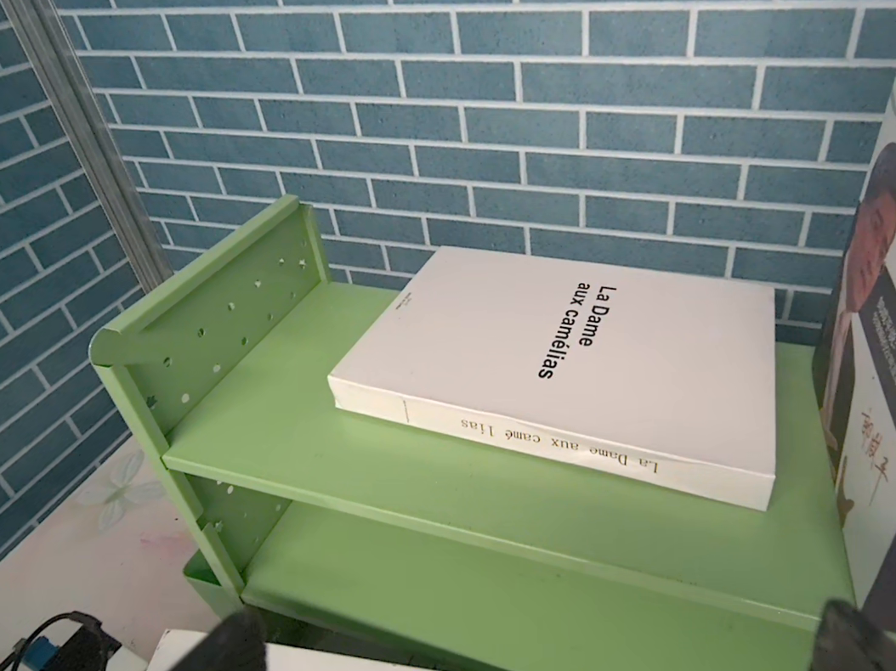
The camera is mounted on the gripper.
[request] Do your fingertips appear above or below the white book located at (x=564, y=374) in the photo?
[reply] In the photo, the fingertips are below the white book located at (x=564, y=374).
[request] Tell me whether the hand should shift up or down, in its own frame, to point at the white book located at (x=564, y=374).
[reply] You'd move down.
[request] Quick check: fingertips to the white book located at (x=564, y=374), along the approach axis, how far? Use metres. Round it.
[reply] Approx. 0.24 metres.
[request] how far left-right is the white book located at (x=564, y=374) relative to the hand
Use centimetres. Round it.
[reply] About 3 centimetres right.
